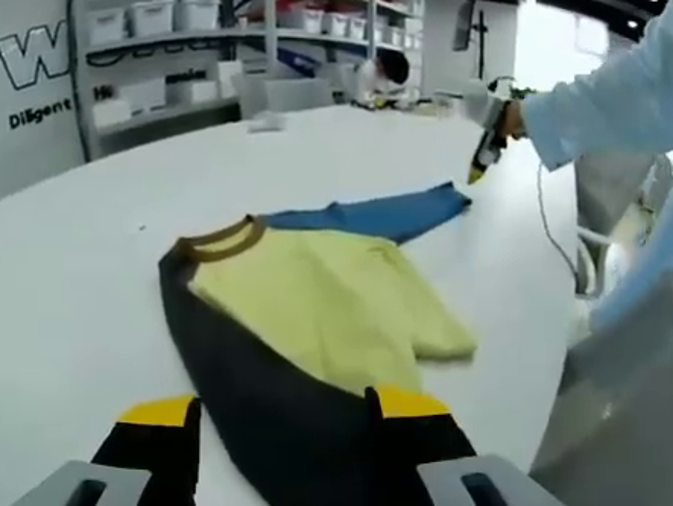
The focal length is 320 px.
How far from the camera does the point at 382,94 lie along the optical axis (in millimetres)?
1567

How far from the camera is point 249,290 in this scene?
1.132ft

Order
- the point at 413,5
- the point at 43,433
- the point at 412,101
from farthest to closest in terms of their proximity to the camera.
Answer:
the point at 413,5, the point at 412,101, the point at 43,433

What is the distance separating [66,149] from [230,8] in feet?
6.41

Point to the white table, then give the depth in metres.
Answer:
[38, 319], 0.260 metres

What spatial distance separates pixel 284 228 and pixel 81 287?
0.991ft

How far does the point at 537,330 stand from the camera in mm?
321

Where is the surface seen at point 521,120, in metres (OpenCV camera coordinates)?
(0.324, -0.216, 0.449)

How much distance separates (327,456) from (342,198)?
45.4cm

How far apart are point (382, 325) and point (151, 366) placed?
0.709ft

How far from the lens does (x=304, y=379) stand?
23.9 centimetres

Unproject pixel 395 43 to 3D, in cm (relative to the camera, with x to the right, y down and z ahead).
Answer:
(86.0, -264.2, 345.6)

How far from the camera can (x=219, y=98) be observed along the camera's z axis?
2.14m

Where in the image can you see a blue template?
(380, 213)

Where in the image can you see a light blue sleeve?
[647, 78]

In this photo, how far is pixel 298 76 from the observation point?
331.8cm

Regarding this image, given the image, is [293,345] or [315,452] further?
[293,345]

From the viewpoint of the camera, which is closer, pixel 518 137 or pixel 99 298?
pixel 99 298

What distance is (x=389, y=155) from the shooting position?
82.2 cm

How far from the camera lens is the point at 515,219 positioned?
556mm
